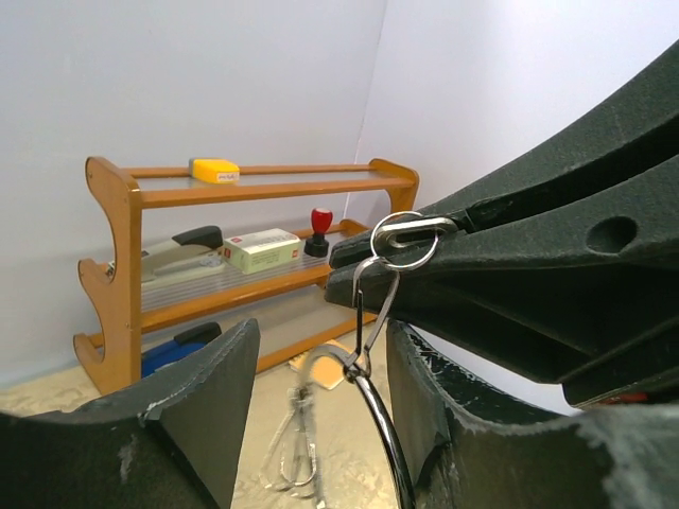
> 99 cm — is the spot at pixel (299, 50) closer than that to the camera? (Y/N)
Y.
> I want to know how far the spot at pixel (57, 405) is from the spot at pixel (149, 132). [cm] Roughly is fine. Answer in a sentence.
The straight-line distance between the spot at pixel (57, 405) and the spot at pixel (149, 132) is 37 cm.
> How long would a straight line from the spot at pixel (100, 119) to the thin link at (377, 308) be? [cm] Roughly is fine. Answer in a sentence. (Use 'None' if it's out of view.)
The straight-line distance between the spot at pixel (100, 119) and the thin link at (377, 308) is 52 cm.
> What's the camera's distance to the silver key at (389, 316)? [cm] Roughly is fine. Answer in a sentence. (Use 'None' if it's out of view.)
None
